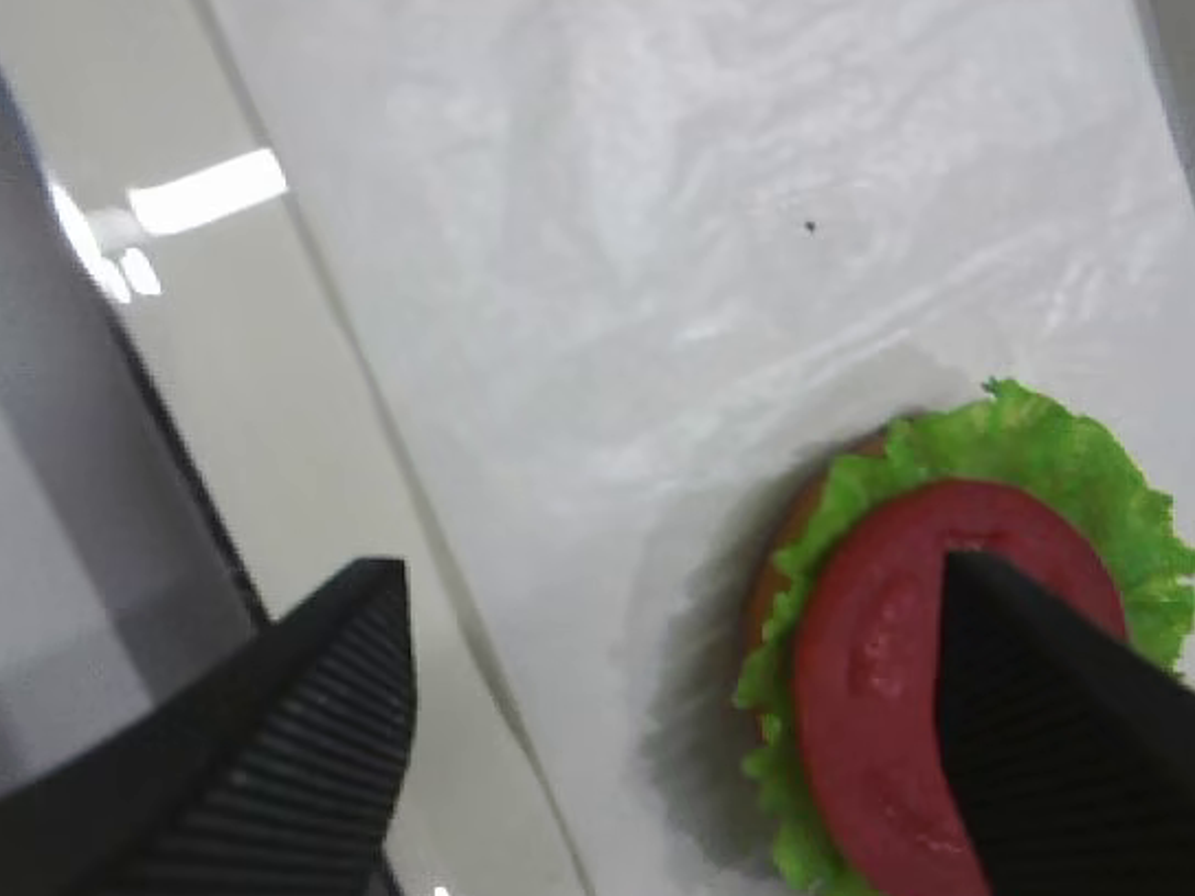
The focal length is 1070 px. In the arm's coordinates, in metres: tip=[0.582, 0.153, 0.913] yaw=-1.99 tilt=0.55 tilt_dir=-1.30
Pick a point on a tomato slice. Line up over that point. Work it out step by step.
Tomato slice: at (866, 640)
Going straight down, the gripper lands at: (474, 518)
Offset right in the image ≈ 0.067 m
Offset up in the image ≈ -0.024 m
Image right, in the arm's axes = (cos(yaw), sin(yaw)) = (cos(-1.99), sin(-1.99)) = (-0.407, -0.913)
Image up, in the arm's axes = (-sin(yaw), cos(yaw)) = (0.913, -0.407)
Move = offset right × image right + offset up × image up = 0.067 × (-0.407, -0.913) + (-0.024) × (0.913, -0.407) = (-0.049, -0.051) m
Goal = tip + move = (0.582, 0.153) + (-0.049, -0.051) = (0.533, 0.102) m
Length of the move = √((-0.049)² + (-0.051)²) = 0.071 m
Lined up already (within 0.02 m)? 0.071 ≥ 0.02, so no
